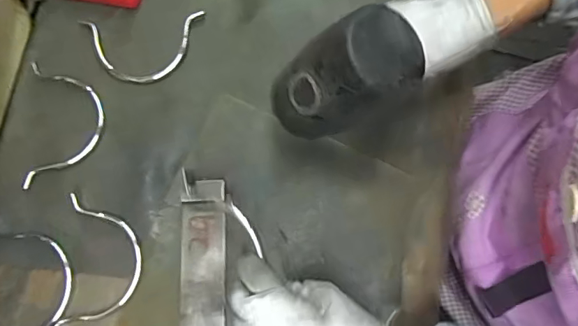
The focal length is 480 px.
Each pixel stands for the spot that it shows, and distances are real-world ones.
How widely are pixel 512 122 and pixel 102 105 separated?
40.5 cm

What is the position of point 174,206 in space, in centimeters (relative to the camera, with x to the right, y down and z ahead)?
(-10.7, 4.1, 44.5)

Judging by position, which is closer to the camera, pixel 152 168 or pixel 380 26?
pixel 380 26

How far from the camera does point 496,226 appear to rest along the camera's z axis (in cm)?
42.5

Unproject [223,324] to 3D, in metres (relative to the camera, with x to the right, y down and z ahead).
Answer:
(-0.055, 0.137, 0.403)

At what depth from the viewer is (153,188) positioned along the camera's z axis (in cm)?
44.8

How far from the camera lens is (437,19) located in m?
0.361

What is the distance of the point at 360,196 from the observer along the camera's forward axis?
0.436 meters

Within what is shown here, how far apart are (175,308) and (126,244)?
76mm

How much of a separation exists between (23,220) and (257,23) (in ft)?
0.968

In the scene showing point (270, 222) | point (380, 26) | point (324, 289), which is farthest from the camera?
point (270, 222)

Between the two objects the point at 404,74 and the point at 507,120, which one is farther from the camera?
the point at 507,120

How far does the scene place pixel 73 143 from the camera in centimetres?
45.6

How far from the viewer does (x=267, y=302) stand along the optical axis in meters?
0.317

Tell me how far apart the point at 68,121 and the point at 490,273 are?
420 millimetres

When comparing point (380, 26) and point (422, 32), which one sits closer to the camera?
point (380, 26)

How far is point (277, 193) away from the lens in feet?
1.439

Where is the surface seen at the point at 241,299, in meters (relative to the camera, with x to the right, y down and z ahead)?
(-0.032, 0.094, 0.327)

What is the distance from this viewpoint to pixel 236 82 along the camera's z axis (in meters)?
0.475

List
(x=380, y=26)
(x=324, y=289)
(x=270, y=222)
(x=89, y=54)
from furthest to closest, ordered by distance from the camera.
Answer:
(x=89, y=54) > (x=270, y=222) > (x=324, y=289) > (x=380, y=26)

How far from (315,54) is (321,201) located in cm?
15.7

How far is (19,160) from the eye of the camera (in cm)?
45.0

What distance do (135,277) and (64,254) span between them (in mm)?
71
